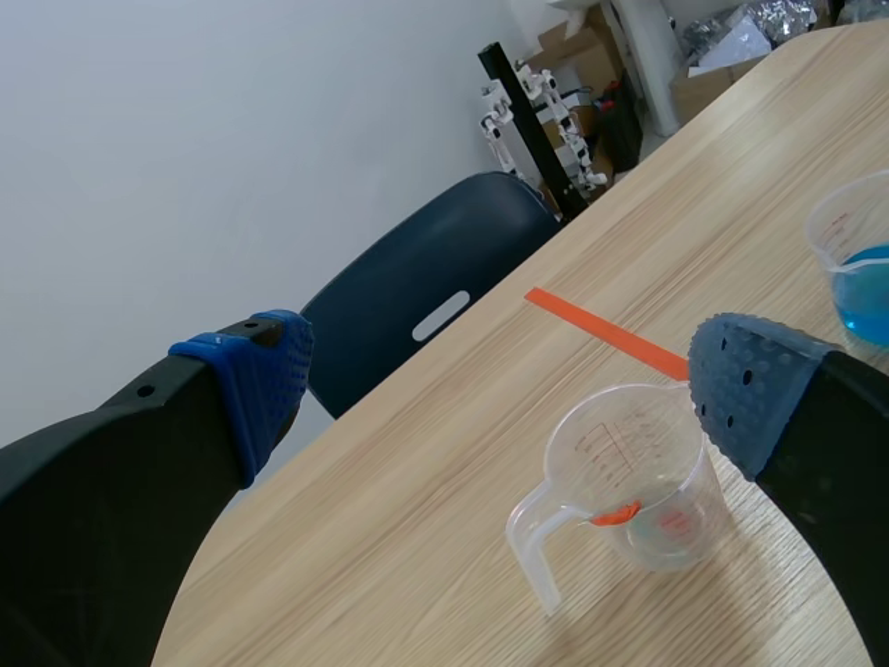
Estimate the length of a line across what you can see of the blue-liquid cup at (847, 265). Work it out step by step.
Physical size: about 9.4 cm
Edges: (847, 185), (847, 328)
Size in pixels = 328 - 185 = 143 px
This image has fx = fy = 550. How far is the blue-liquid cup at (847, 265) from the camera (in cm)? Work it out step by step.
Depth = focal length * physical size / size in pixels = 550 * 9.4 / 143 = 36.2 cm
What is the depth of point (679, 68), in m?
2.139
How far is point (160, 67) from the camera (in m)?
1.020
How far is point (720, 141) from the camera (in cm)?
64.7
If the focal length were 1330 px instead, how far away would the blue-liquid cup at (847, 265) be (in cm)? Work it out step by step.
Depth = focal length * physical size / size in pixels = 1330 * 9.4 / 143 = 87.4 cm
